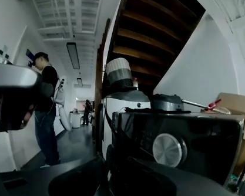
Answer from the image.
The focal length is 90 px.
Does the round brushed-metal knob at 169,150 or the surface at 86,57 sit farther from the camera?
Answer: The surface at 86,57.
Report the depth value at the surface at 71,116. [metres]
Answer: Around 3.714 metres.
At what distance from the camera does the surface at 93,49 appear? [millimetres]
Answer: Around 2336 millimetres.
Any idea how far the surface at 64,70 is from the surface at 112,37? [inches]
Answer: Around 105.2 inches.
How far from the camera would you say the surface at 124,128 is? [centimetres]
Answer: Around 33.5 centimetres.
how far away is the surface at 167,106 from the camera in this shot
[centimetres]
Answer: Around 122.9 centimetres.
